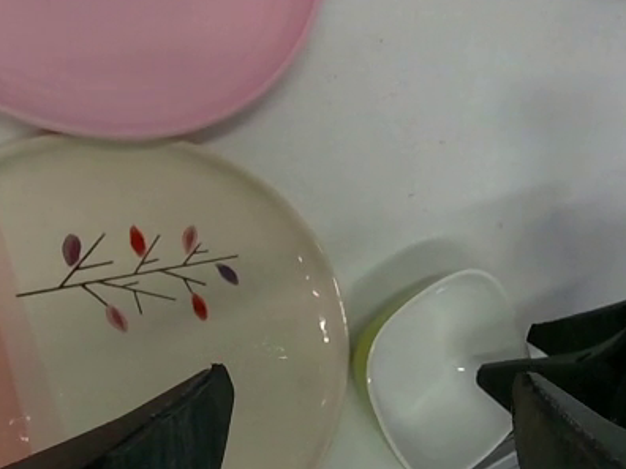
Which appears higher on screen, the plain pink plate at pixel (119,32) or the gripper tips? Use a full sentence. The plain pink plate at pixel (119,32) is higher in the image.
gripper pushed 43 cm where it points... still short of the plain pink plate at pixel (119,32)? No.
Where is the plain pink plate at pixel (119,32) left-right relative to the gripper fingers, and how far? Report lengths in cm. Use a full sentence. For the fingers to line up with the plain pink plate at pixel (119,32), the hand should shift 11.3 cm left.
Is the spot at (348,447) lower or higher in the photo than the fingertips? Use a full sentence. The spot at (348,447) is lower in the photo.
